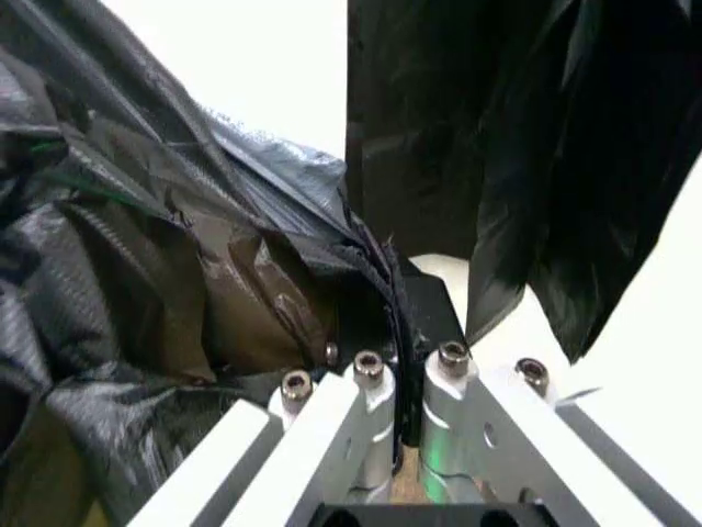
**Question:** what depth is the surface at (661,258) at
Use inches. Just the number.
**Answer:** 12.9

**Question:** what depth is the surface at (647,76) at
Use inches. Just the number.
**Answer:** 7.9

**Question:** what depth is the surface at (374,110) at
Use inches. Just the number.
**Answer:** 12.7

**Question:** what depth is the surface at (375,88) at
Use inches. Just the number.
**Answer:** 12.2

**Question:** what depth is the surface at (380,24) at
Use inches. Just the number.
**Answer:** 11.0

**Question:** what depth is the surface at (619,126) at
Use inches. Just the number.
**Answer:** 8.8

